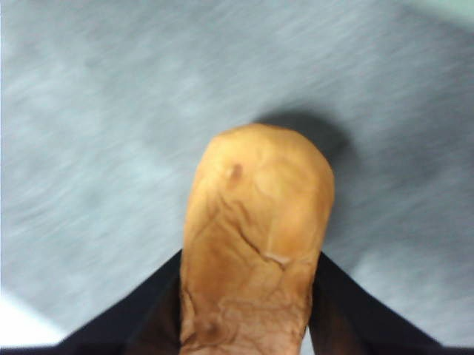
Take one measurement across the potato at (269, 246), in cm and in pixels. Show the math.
Physical span ≈ 3.9 cm
Endpoints: (183, 233), (319, 254)
Span in pixels = √((319 - 183)² + (254 - 233)²) = 138 px
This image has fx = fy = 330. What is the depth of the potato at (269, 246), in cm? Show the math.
Depth = focal length · physical span / span in pixels = 330 · 3.9 / 138 = 9.3 cm
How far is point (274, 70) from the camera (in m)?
0.131
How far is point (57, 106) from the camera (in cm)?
15.9
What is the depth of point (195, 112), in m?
0.142
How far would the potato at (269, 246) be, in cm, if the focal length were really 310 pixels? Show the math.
Depth = focal length · physical span / span in pixels = 310 · 3.9 / 138 = 8.8 cm
